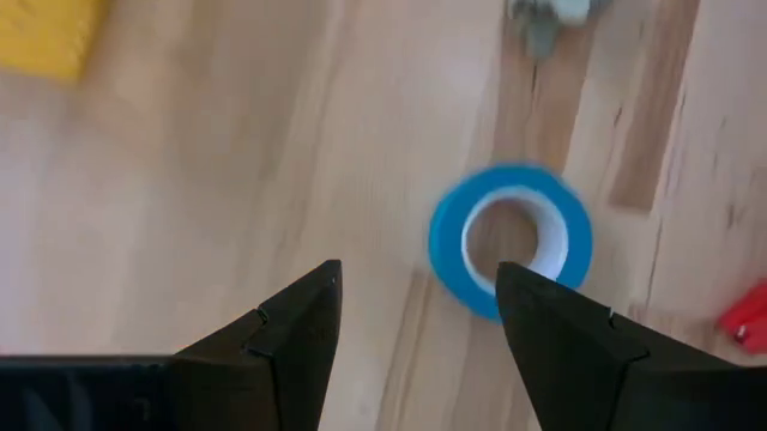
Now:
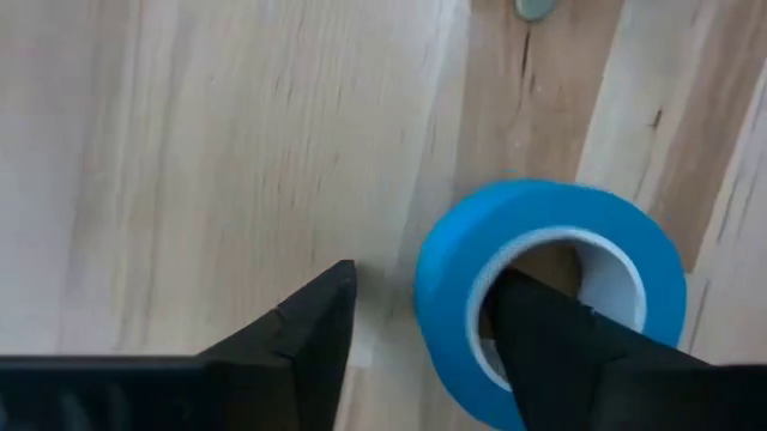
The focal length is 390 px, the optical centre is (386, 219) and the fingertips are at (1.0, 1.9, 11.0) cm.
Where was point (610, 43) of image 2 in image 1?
[586, 67]
